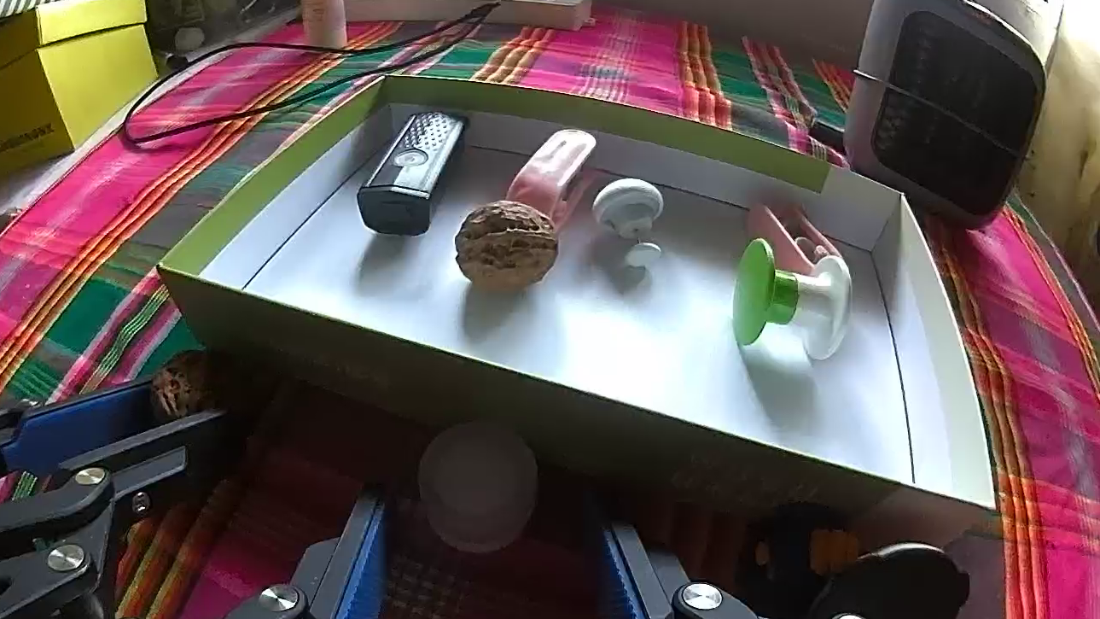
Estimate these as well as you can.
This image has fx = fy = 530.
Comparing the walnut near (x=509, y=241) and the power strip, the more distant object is the power strip.
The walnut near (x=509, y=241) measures 31mm across.
